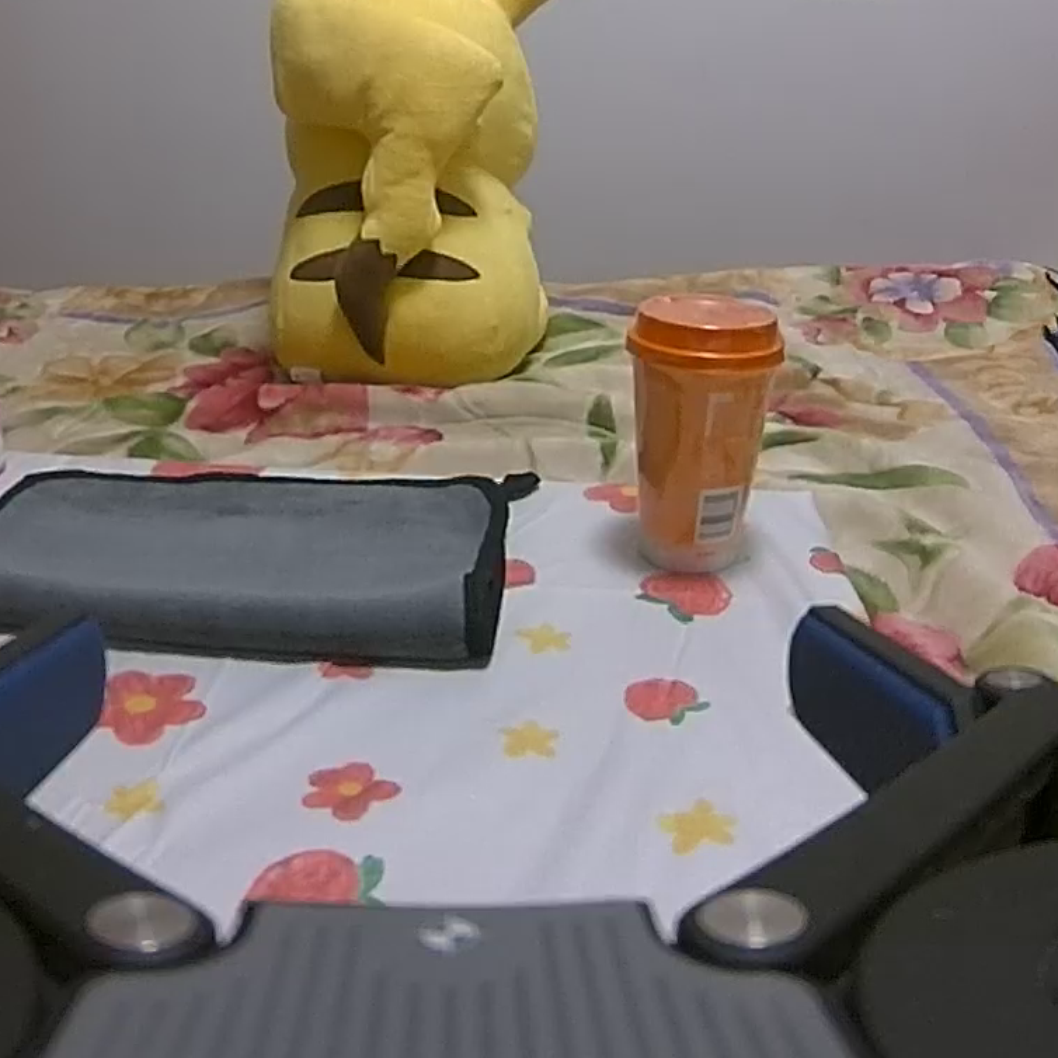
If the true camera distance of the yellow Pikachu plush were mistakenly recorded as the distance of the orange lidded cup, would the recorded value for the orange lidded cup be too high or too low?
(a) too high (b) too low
a
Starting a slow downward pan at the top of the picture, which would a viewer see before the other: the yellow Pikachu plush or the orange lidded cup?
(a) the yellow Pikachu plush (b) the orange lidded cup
a
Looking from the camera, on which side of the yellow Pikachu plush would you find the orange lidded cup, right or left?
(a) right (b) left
a
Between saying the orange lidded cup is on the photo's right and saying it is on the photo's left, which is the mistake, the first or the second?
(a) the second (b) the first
a
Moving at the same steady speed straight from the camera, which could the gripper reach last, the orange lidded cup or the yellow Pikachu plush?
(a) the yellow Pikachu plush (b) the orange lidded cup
a
